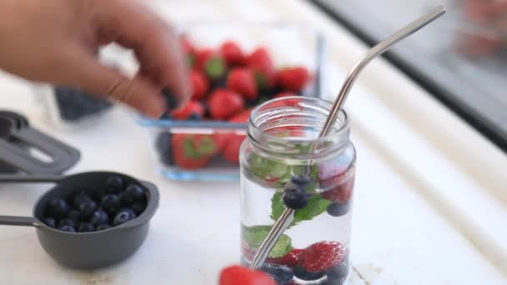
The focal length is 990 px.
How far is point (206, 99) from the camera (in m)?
0.83
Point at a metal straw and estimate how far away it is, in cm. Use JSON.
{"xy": [333, 118], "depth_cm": 59.6}
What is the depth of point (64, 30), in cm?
59.9
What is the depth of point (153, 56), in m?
0.64
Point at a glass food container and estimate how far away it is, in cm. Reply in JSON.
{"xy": [228, 136], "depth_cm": 73.6}
